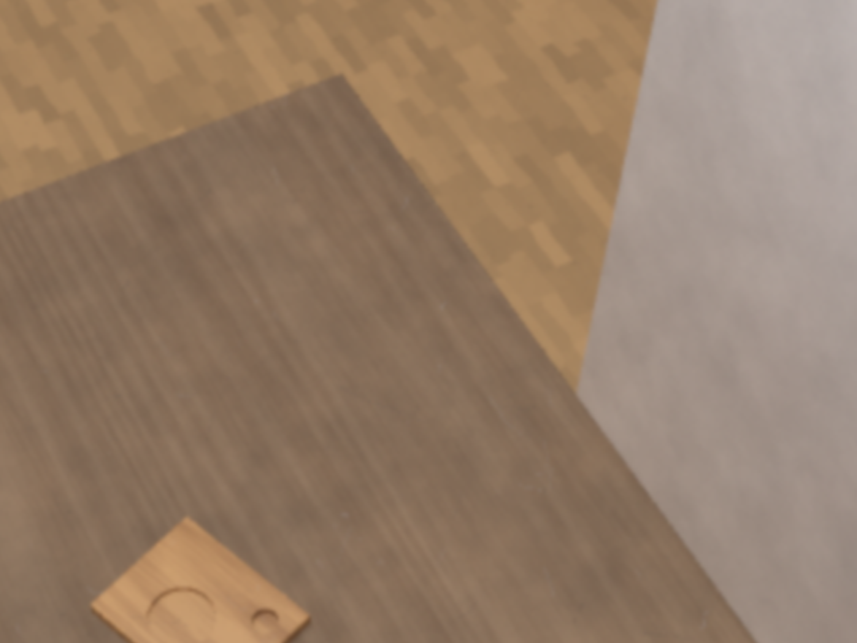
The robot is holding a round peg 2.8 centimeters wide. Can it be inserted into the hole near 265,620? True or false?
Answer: false
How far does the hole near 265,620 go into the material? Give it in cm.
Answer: 0.5
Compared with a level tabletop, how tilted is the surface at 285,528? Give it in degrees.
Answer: 0
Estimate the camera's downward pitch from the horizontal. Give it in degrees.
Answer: 53
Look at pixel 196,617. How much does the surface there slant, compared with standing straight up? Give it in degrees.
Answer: 89
